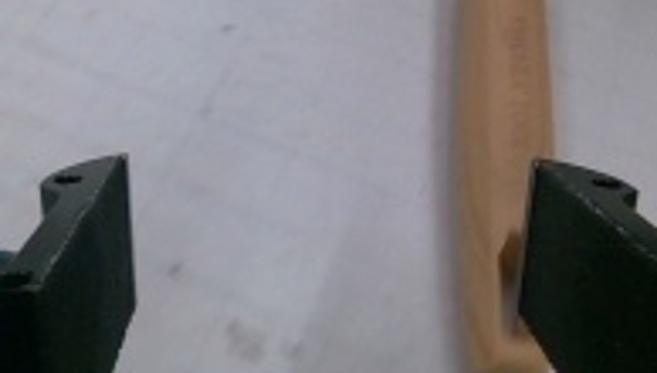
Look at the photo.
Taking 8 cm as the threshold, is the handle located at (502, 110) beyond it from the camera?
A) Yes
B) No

A) Yes

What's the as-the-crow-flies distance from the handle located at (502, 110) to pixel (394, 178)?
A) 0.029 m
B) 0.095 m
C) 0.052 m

A) 0.029 m

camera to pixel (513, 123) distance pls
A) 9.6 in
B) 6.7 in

B) 6.7 in

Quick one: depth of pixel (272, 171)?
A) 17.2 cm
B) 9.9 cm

A) 17.2 cm

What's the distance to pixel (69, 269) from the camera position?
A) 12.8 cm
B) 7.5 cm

B) 7.5 cm

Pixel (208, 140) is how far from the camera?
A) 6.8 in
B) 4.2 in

A) 6.8 in

